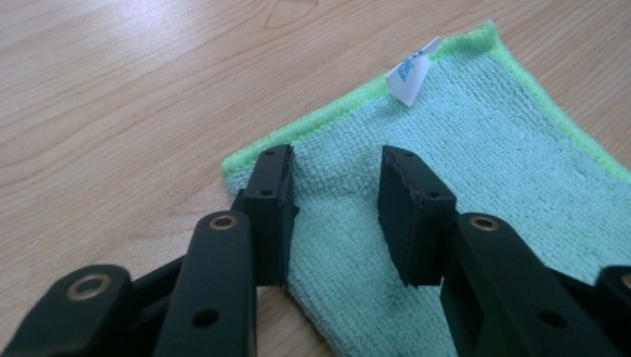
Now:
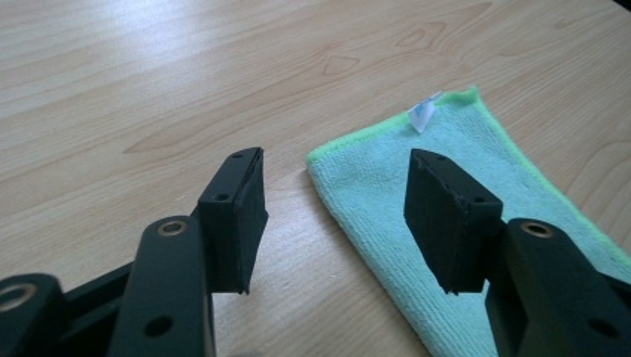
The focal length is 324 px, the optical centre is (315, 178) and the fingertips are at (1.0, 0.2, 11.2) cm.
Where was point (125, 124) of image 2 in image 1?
out of view
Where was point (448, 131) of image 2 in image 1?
[454, 98]
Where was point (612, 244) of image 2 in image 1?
out of view
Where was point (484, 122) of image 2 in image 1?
[509, 78]
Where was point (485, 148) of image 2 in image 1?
[514, 117]
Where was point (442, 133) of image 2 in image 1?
[444, 102]
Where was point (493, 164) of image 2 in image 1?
[527, 143]
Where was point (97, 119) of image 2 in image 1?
out of view
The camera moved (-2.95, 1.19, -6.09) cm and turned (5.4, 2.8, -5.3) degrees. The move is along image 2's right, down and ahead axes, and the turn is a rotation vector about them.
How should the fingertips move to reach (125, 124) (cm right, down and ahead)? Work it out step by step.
In image 1: out of view, so can't triangulate
Estimated depth ~ 16.8 cm
Right of the camera = (x - centre x) * depth / focal length = (125 - 315) * 16.8 / 324 = -9.9 cm
Down from the camera = (y - centre y) * depth / focal length = (124 - 178) * 16.8 / 324 = -2.8 cm
Offset = (right, down, depth) - fingertips = (-9.9, -2.8, 16.8) - (1.0, 0.2, 11.2) = (-10.9, -3.0, 5.6) cm
Would closing now pinch that exact spot? no
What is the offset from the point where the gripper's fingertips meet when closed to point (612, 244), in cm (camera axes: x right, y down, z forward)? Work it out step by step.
In image 1: out of view, so can't triangulate
Estimated depth ~ 17.3 cm
Right of the camera ~ 16.0 cm
Down from the camera ~ 3.6 cm
Offset = (right, down, depth) - fingertips = (16.0, 3.6, 17.3) - (1.0, 0.2, 11.2) = (15.0, 3.4, 6.1) cm
Would closing now pinch that exact spot? no
